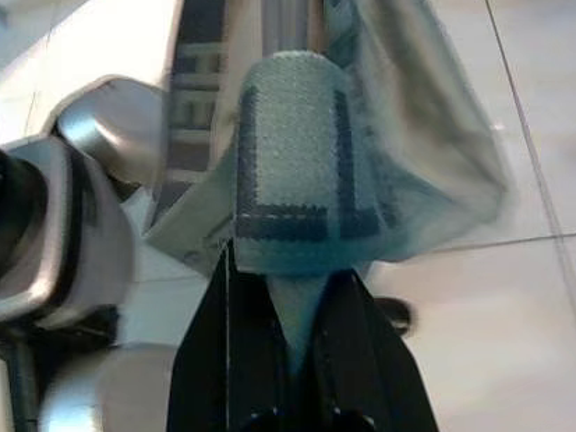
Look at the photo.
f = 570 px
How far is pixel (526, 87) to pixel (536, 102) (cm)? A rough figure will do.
About 3 centimetres
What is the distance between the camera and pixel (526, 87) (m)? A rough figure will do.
About 0.92 metres
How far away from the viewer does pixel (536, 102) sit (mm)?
About 908 millimetres
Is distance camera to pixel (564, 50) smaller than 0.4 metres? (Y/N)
N
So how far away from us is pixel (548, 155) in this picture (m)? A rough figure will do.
About 0.88 metres
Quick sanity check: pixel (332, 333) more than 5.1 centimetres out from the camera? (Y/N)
Y
